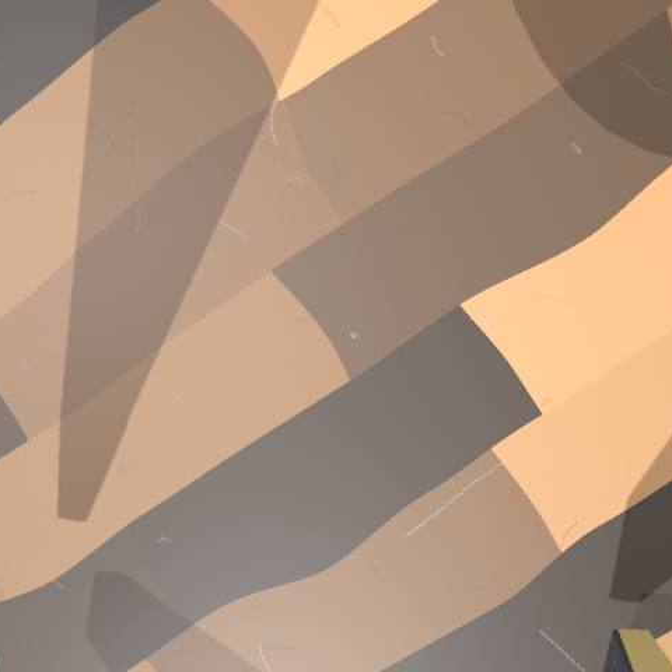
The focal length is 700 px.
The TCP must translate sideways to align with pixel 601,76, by 1.8 inches right.
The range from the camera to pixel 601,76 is 4.2 inches.
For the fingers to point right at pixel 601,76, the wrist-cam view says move up.
